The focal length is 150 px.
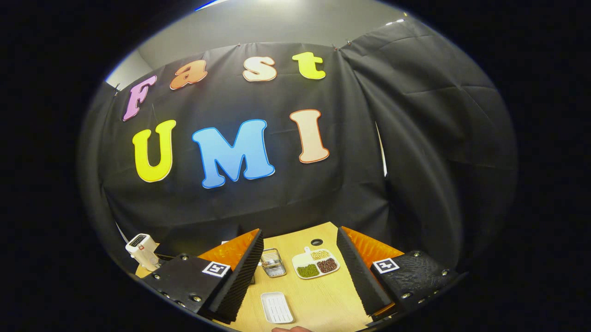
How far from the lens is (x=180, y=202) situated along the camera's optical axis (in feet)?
1.707

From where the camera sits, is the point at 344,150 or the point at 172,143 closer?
the point at 172,143

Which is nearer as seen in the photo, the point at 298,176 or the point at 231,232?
the point at 231,232

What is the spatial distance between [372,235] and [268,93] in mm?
1054

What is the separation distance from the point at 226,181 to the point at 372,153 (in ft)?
2.480

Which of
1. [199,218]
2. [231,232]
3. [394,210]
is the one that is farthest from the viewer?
[394,210]

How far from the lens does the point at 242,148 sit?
2.026 ft

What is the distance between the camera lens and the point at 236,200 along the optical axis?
0.615 meters

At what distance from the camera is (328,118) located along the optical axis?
2.411 ft

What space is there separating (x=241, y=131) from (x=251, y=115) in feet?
0.309

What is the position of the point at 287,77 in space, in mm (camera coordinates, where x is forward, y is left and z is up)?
(657, 51, 565)

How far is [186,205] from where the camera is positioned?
53.0 cm

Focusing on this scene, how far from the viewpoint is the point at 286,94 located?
663 millimetres

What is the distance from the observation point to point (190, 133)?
0.526 m

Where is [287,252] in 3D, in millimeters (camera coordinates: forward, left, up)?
(522, 37, -390)

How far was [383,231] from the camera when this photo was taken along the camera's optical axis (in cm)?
70.3

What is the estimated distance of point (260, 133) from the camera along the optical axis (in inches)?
25.12

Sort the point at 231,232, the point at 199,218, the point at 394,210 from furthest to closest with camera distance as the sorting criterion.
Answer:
the point at 394,210
the point at 199,218
the point at 231,232

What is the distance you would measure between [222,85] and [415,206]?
46.33 inches

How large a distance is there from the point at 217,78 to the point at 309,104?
0.521 metres

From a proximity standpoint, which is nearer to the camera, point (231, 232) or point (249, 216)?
point (231, 232)

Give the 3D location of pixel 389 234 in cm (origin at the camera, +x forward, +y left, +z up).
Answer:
(69.5, -57.4, -45.9)

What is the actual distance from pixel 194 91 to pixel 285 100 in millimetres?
485
